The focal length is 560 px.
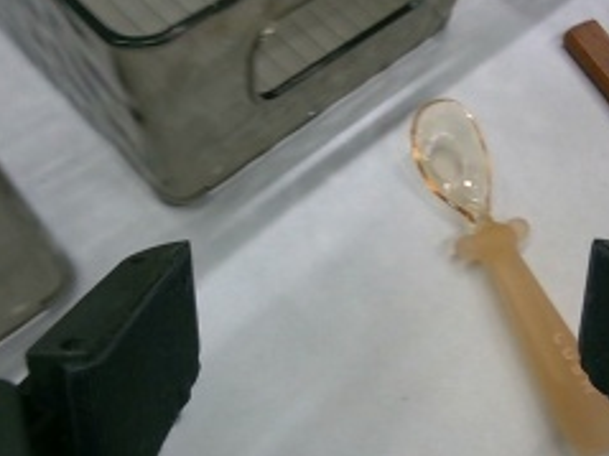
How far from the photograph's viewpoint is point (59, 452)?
6.8cm

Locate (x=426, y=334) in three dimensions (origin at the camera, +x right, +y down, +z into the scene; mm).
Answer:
(40, 35, 179)

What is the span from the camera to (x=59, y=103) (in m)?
0.212

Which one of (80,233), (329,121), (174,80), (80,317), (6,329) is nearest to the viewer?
(80,317)

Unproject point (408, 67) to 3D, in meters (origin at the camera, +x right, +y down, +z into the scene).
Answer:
(0.044, -0.068, 0.232)

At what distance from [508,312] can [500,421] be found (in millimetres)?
35

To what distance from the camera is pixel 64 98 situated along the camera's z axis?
8.38 inches

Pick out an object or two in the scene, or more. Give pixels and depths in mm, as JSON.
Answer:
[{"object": "spoon", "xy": [521, 286], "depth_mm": 178}]

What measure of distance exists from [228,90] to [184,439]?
0.101 metres

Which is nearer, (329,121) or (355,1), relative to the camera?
(329,121)

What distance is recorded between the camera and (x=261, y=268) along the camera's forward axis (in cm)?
18.6

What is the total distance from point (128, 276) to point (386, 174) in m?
0.136

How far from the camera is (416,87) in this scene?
0.744 ft

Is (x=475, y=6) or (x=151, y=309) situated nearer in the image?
(x=151, y=309)

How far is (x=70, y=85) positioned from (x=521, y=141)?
16.9 centimetres

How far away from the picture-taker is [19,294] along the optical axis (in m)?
0.160

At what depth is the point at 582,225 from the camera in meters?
0.201

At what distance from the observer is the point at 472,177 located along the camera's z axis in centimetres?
20.8
